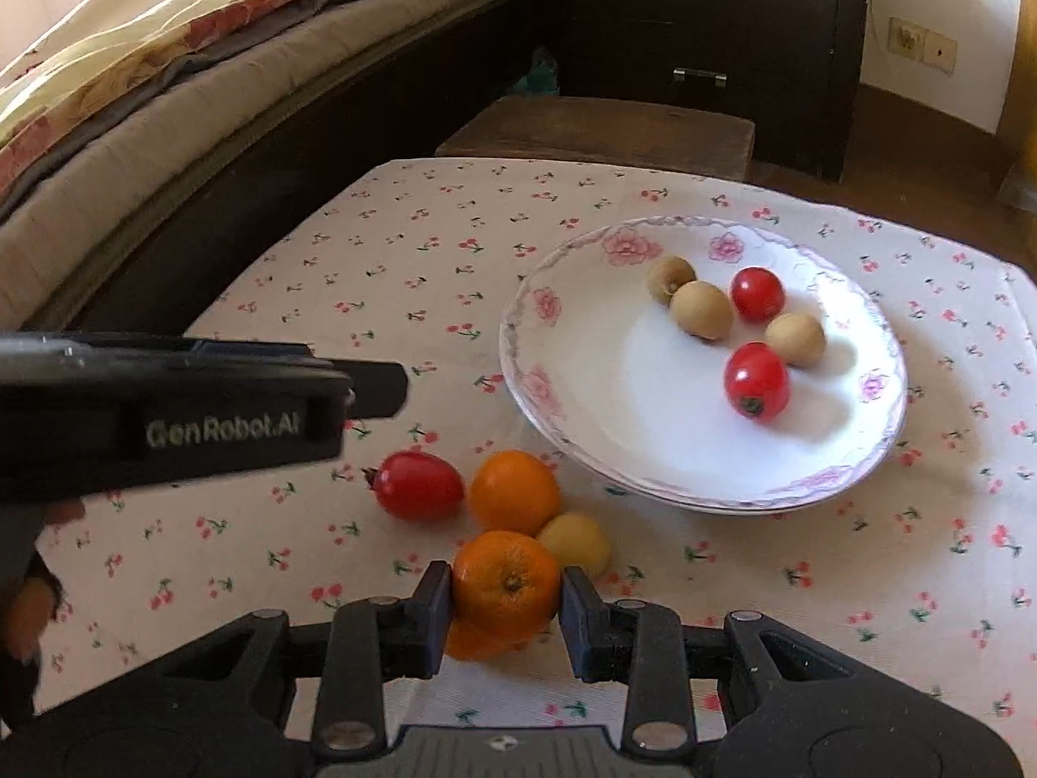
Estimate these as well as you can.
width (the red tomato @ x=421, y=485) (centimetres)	3.3
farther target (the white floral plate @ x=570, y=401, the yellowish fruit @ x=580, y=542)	white floral plate
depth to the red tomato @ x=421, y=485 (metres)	0.204
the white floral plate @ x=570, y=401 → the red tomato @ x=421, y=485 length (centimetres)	7.2
